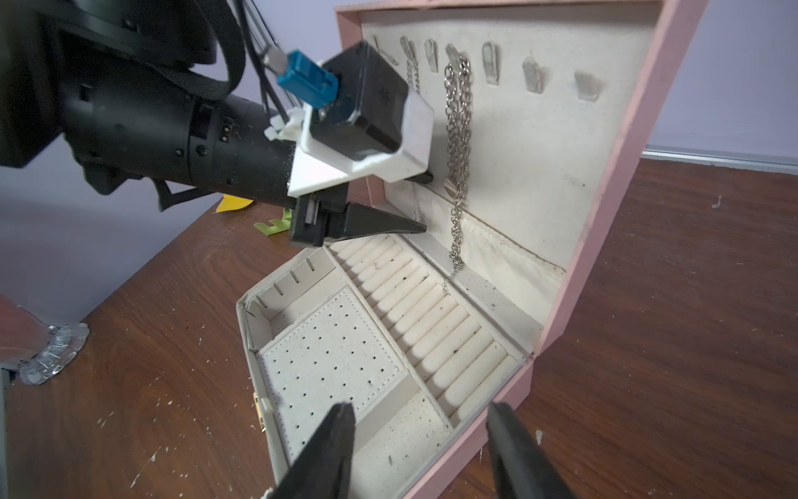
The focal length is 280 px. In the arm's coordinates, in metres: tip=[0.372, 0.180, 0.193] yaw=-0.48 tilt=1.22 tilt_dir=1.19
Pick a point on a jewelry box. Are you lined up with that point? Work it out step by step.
Jewelry box: pixel (604, 181)
Spot straight below the gripper: (460, 470)
Offset right in the image ≈ 0.086 m
Offset up in the image ≈ 0.068 m
Image right, in the arm's axes = (cos(yaw), sin(yaw)) = (cos(-0.48), sin(-0.48)) = (0.887, -0.462)
Image up, in the arm's axes = (-sin(yaw), cos(yaw)) = (0.462, 0.887)
Move = offset right · image right + offset up · image up = 0.086 · (0.887, -0.462) + 0.068 · (0.462, 0.887) = (0.108, 0.021) m
Goal = tip + move = (0.372, 0.180) + (0.108, 0.021) = (0.480, 0.201) m
Distance to move = √(0.108² + 0.021²) = 0.110 m
Lined up (within 0.02 m)? 0.110 ≥ 0.02, so no
